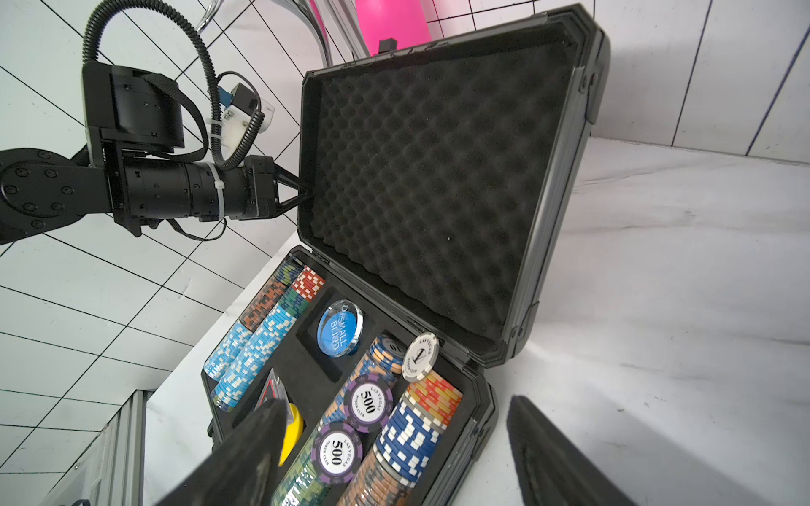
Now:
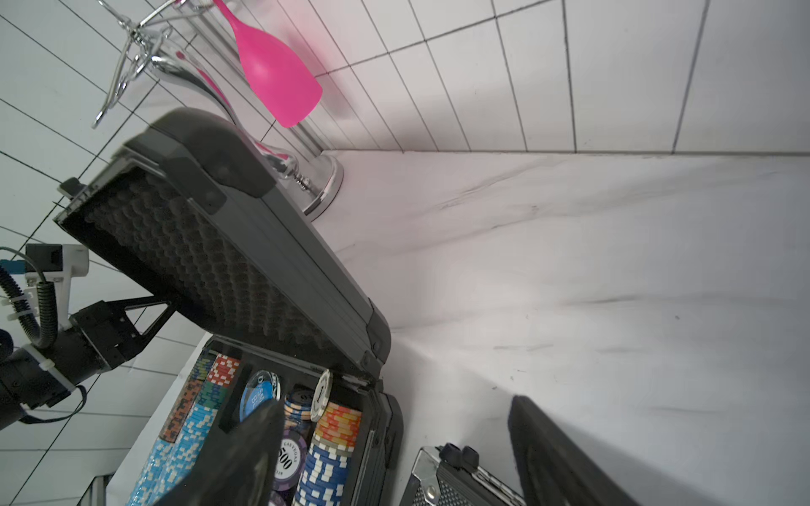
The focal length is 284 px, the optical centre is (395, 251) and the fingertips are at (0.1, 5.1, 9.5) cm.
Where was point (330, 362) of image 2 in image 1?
[435, 325]
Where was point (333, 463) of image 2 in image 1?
[425, 434]
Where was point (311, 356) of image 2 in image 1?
[415, 309]
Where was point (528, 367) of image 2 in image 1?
[671, 397]
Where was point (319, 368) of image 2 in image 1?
[418, 325]
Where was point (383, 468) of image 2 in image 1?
[468, 457]
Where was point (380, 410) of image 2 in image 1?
[486, 401]
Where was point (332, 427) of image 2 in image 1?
[431, 398]
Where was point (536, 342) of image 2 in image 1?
[684, 370]
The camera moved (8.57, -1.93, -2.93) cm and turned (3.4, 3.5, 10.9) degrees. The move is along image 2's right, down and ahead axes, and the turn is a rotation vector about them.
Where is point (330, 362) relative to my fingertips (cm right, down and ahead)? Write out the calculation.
Same point in image 1: (435, 325)
Lens distortion: small
With the camera's turn undone = (435, 325) rotated by (-3.4, -3.5, -10.9) degrees = (433, 335)
Shift in x = 433 - 330 = 103 px
Pixels from centre = 433 - 395 = 38 px
Depth = (focal length * move right - pixels from centre * move ahead) / shift = (284 * 8.57 - 38 * (-2.93)) / 103 = (2433.88 - (-111.34)) / 103 = 2545.22 / 103 = 24.7 cm
Right of the camera ~ -5.7 cm
Down from the camera ~ 9.0 cm
Offset = (right, down, depth) - fingertips = (-5.7, 9.0, 24.7) - (0.1, 5.1, 9.5) = (-5.8, 3.9, 15.2) cm
Would the fingertips close on that exact spot? no
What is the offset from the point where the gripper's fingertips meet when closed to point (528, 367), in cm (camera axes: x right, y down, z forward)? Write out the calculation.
Same point in image 1: (671, 397)
Lens distortion: small
With the camera's turn undone = (671, 397) rotated by (-3.4, -3.5, -10.9) degrees = (669, 357)
Shift in x = 669 - 528 = 141 px
Pixels from centre = 669 - 395 = 274 px
Depth = (focal length * move right - pixels from centre * move ahead) / shift = (284 * 8.57 - 274 * (-2.93)) / 141 = (2433.88 - (-802.82)) / 141 = 3236.7 / 141 = 23.0 cm
Right of the camera ~ 10.7 cm
Down from the camera ~ 8.7 cm
Offset = (right, down, depth) - fingertips = (10.7, 8.7, 23.0) - (0.1, 5.1, 9.5) = (10.6, 3.6, 13.5) cm
Would the fingertips close on that exact spot? no
